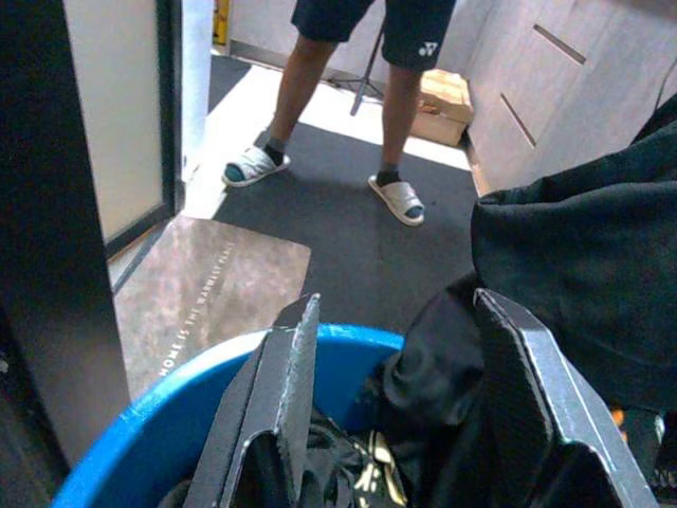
(1) How far is the point at (272, 466) from me, looking through this camera? Round it.
Solution: Close to 7 cm.
(2) How far is the point at (529, 483) from me, looking through this camera? Round it.
Solution: Close to 7 cm.
(3) How far is the point at (597, 29) from me, looking through this camera? Round it.
Solution: Close to 111 cm.
(4) How far is the point at (67, 182) from me, looking through this camera? Round it.
Solution: Close to 24 cm.
(5) How far is the point at (147, 180) from me, looking through this camera? Round it.
Solution: Close to 97 cm.
(6) How far is the point at (505, 303) from me, looking through this camera? Round it.
Solution: Close to 10 cm.
(7) Give an estimate of the distance between the point at (505, 303) and the point at (597, 29). Round it.
Solution: Around 133 cm.
